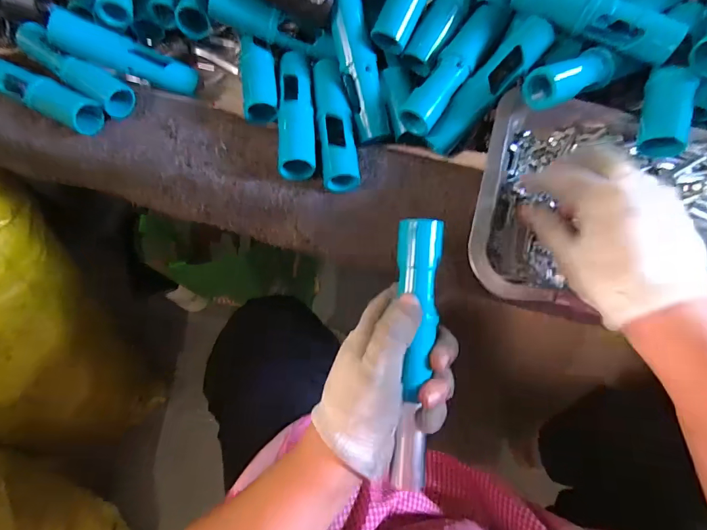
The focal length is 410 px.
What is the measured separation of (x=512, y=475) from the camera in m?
0.794

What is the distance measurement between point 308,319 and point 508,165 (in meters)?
0.317

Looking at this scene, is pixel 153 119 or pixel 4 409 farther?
pixel 4 409

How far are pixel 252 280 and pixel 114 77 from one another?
1.175ft

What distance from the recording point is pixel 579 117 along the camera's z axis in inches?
13.89

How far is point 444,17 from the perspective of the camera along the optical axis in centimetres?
34.2

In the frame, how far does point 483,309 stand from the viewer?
0.963m

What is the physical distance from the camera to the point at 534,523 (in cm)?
43.6

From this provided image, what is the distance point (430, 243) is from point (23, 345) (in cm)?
56.6

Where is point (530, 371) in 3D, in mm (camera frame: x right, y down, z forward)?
(390, 235, 929)

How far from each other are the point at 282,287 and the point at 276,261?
0.078m

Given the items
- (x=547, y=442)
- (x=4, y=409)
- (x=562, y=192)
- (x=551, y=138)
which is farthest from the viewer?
(x=547, y=442)

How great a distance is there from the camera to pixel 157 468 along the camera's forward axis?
86.9cm

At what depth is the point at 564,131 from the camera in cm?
35.2

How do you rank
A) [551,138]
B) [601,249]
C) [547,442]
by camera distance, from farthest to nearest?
[547,442] > [551,138] > [601,249]

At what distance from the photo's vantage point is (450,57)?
1.095 ft

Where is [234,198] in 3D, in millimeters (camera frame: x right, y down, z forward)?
(-103, -57, 351)

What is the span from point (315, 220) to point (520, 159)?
177mm

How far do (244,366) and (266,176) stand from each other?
0.250 m

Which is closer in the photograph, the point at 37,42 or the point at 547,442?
the point at 37,42

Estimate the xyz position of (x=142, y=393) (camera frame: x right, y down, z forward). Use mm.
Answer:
(-421, 257, 811)

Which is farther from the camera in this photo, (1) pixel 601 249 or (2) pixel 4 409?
(2) pixel 4 409

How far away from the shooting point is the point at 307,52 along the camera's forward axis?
1.201 ft
